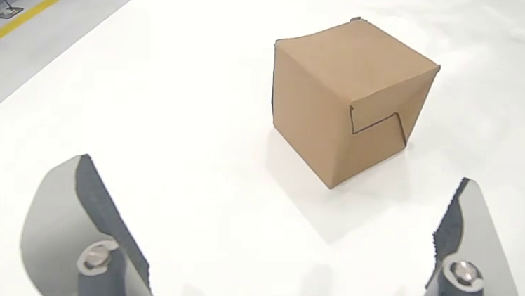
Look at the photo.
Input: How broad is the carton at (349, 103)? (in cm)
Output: 12.0 cm
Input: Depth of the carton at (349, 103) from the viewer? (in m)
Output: 0.200 m
